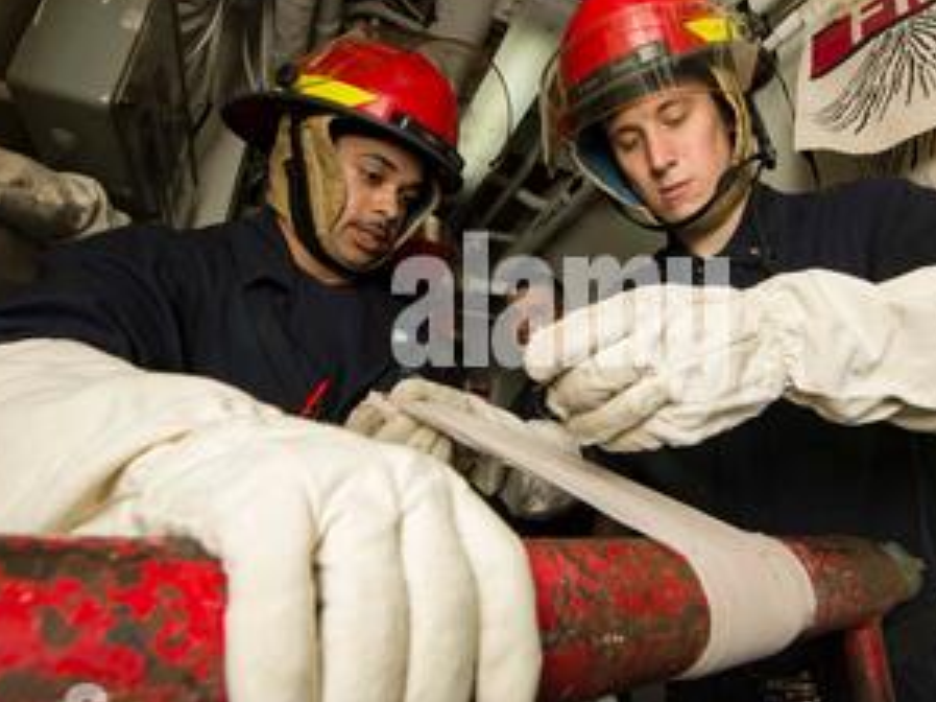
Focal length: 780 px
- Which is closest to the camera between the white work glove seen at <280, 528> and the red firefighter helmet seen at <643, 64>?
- The white work glove
